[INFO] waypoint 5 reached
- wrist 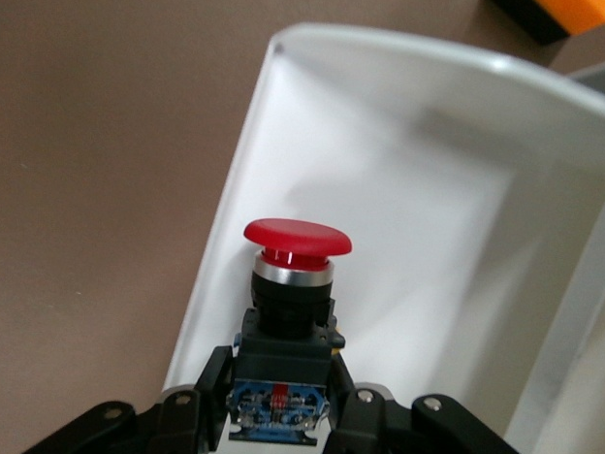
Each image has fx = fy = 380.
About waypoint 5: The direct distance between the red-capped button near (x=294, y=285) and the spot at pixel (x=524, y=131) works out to 0.116 m.
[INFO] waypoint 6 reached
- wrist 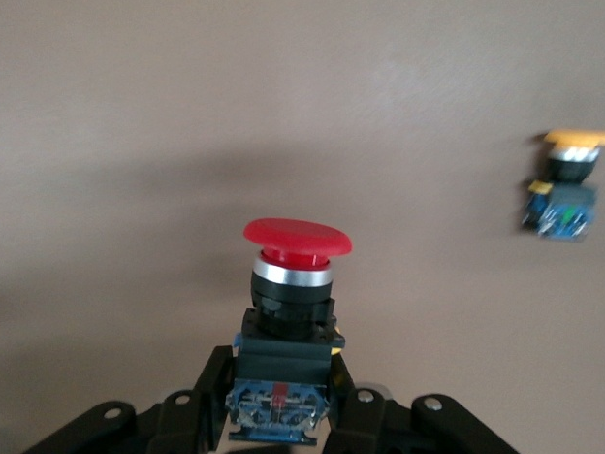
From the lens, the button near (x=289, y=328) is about 0.131 m away.
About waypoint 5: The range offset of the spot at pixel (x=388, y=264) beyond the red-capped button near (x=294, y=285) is 0.066 m.
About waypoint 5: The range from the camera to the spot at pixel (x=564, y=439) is 0.223 m.
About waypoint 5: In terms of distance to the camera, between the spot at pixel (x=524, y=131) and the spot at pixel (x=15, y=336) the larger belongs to the spot at pixel (x=15, y=336).
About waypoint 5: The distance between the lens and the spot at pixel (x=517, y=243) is 0.177 m.
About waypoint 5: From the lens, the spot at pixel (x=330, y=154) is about 0.174 m away.
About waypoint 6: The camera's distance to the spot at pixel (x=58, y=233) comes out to 0.326 m.
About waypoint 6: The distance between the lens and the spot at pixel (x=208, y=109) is 0.293 m.
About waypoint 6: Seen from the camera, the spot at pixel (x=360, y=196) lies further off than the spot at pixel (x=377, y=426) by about 0.198 m.
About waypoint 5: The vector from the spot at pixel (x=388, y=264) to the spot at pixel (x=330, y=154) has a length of 0.065 m.
